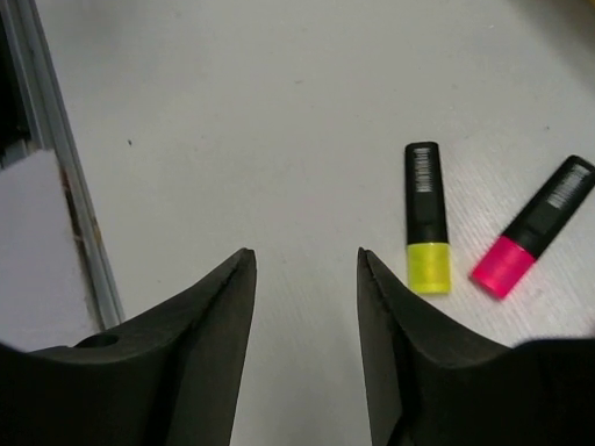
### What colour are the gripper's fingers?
The gripper's fingers are black.

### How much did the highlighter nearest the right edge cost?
I can't tell its price from the photo.

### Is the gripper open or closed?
The gripper is open, with a gap between its fingers.

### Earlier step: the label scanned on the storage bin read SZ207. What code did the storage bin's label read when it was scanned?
It read SZ207.

### How much distance lies between the yellow highlighter at <425, 218> and the pink highlighter at <535, 227>, point to point, in metres? Digits only.
0.067

### Which is closest to the camera between point <406, 243> and point <208, 81>?
point <406, 243>

